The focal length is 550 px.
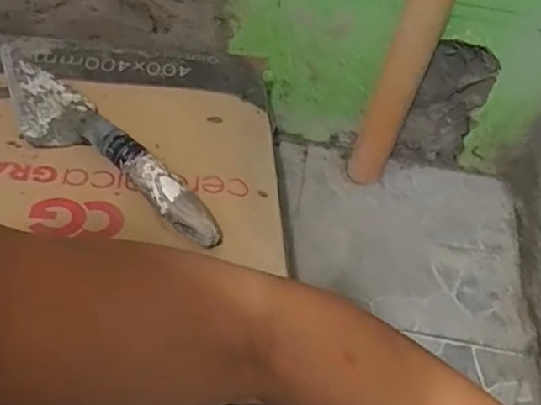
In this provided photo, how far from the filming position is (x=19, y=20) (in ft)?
2.877

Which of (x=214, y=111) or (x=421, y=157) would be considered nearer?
(x=214, y=111)

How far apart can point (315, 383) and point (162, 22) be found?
0.692 m

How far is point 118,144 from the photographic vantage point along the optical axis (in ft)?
1.715

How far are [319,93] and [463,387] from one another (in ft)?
2.126

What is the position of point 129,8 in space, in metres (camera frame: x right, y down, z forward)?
(-0.214, -0.294, 0.825)

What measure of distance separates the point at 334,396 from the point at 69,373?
0.131 metres

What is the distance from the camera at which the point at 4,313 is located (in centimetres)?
21.6

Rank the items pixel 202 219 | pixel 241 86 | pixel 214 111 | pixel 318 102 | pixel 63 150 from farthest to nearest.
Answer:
pixel 318 102
pixel 241 86
pixel 214 111
pixel 63 150
pixel 202 219

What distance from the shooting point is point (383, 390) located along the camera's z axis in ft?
0.931

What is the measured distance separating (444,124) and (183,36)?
44.4 centimetres

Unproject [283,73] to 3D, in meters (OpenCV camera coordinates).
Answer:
(0.021, -0.204, 0.873)

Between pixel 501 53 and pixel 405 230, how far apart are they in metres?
0.291

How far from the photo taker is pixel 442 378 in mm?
301

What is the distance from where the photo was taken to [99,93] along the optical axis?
641mm

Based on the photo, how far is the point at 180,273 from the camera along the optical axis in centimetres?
27.3

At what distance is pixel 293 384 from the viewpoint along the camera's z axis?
28.4 centimetres

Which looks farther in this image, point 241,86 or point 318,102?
point 318,102

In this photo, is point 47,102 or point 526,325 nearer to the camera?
point 47,102

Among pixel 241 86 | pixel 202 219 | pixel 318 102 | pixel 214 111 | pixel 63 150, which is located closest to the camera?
pixel 202 219

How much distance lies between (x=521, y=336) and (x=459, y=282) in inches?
4.18

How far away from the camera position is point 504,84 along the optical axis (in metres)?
0.840

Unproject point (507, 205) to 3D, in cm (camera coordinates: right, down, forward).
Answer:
(39.2, 0.5, 94.1)
